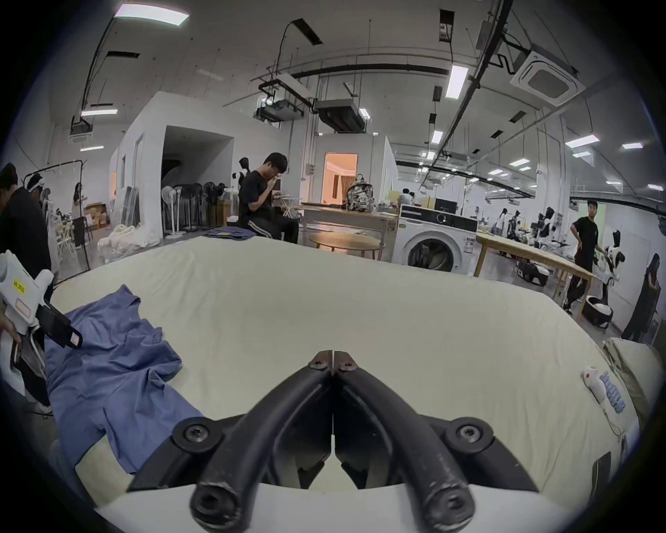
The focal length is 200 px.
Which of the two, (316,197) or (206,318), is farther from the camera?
(316,197)

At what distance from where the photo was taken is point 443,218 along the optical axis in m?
1.203

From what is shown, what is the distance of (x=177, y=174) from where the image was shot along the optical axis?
454.0 centimetres

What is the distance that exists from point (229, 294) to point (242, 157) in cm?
534.6

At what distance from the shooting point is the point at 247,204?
1.683 meters

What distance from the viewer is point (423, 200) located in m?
6.885

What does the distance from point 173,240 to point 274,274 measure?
3.809 meters

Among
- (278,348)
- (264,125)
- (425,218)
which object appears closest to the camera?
(278,348)

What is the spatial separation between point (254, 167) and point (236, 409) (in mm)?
5887

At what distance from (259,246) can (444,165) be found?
876.8cm

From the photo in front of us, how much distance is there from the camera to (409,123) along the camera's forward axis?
655.9 centimetres

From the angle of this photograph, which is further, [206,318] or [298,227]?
[298,227]

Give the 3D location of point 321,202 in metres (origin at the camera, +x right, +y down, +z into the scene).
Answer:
(-0.414, -2.221, 6.593)

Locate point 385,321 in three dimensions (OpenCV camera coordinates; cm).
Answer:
(12.6, 13.3, 45.4)

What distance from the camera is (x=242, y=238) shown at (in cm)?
98.8

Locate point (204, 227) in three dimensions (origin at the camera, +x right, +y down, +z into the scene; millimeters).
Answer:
(-3153, -965, 4106)

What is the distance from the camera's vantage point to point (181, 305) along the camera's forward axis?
39.3cm

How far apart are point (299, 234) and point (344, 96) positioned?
7.009m

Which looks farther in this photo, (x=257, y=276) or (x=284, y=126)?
(x=284, y=126)

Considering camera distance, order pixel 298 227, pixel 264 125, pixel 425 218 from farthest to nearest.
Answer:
pixel 264 125 > pixel 298 227 > pixel 425 218

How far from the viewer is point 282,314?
44.2cm

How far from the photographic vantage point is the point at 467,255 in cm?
121.3

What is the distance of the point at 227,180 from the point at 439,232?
16.340ft
